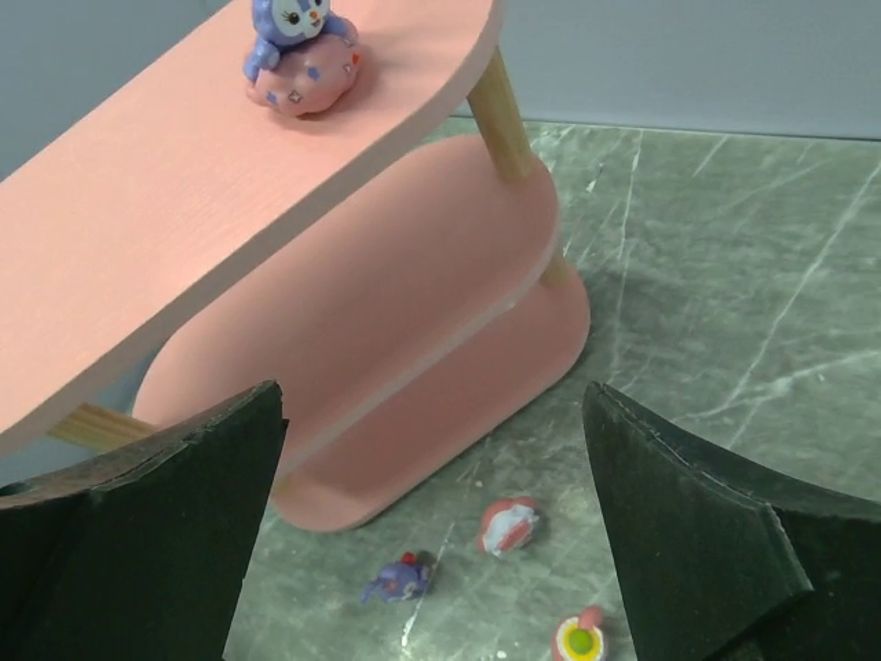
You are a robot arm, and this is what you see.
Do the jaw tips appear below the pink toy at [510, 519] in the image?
No.

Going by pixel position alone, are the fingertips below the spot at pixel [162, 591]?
No.

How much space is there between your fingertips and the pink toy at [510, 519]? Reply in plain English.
0.325 m in a straight line.

